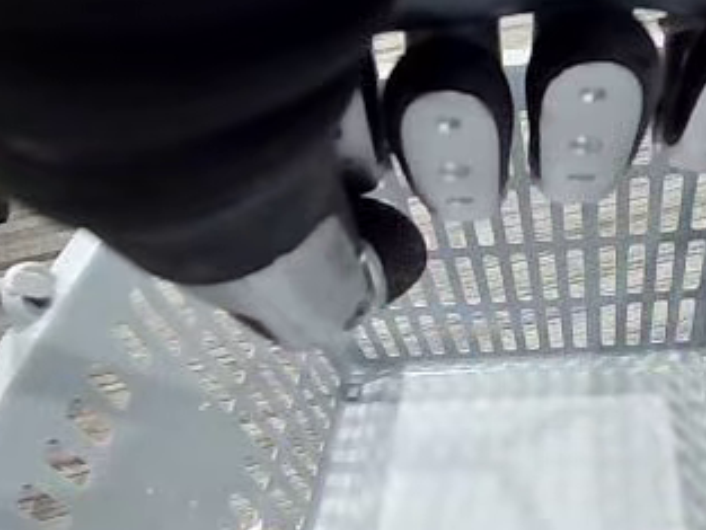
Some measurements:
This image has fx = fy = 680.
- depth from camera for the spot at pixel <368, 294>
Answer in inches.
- 4.0 in
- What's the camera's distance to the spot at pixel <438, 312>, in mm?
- 373 mm
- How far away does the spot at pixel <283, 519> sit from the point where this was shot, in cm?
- 33.5 cm
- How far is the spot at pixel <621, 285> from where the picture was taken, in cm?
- 33.6 cm
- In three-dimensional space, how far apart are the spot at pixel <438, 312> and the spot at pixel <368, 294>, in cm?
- 27.5 cm
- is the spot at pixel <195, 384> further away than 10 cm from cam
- yes
